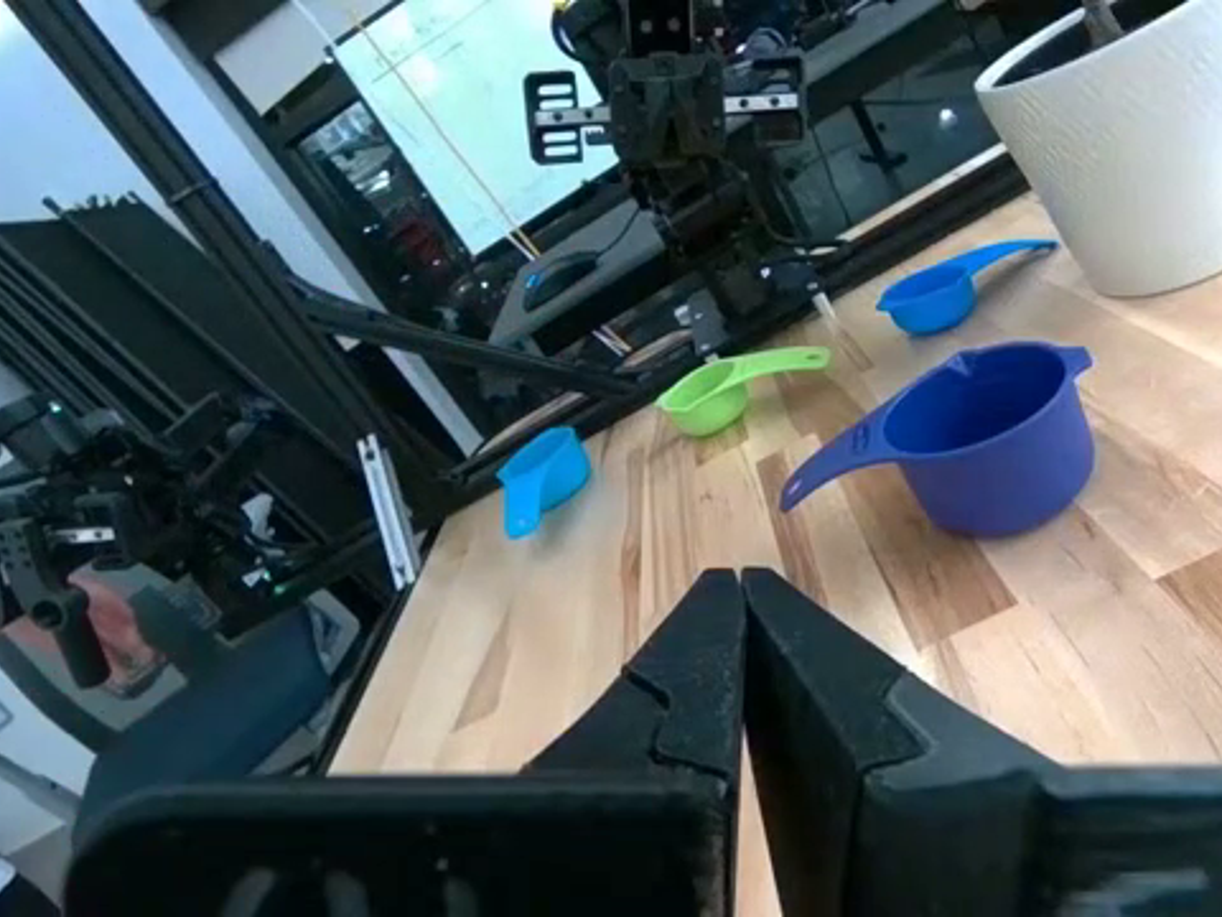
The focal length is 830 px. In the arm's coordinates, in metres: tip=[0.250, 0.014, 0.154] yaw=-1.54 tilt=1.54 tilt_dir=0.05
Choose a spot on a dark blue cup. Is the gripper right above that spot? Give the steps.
Dark blue cup: pixel (983, 485)
Spot straight below the gripper: below the picture
Gap right in the picture ≈ 0.064 m
Gap up in the picture ≈ 0.219 m
Picture right, in the arm's axes = (cos(yaw), sin(yaw)) = (cos(-1.54), sin(-1.54)) = (0.031, -1.000)
Picture up, in the arm's axes = (-sin(yaw), cos(yaw)) = (1.000, 0.031)
Move = gap right · picture right + gap up · picture up = 0.064 · (0.031, -1.000) + 0.219 · (1.000, 0.031) = (0.221, -0.057) m
Goal = tip + move = (0.250, 0.014) + (0.221, -0.057) = (0.471, -0.043) m
Distance to move = √(0.221² + (-0.057)²) = 0.228 m
Lined up (within 0.02 m)? 0.228 ≥ 0.02, so no
